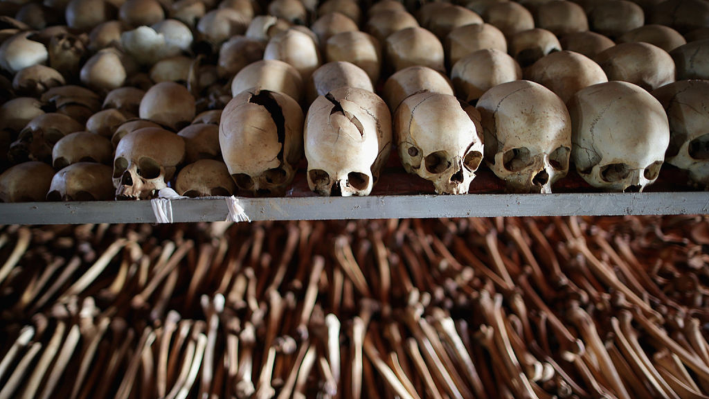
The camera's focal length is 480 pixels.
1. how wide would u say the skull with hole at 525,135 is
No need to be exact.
12 cm
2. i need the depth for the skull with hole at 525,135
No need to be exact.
66 cm
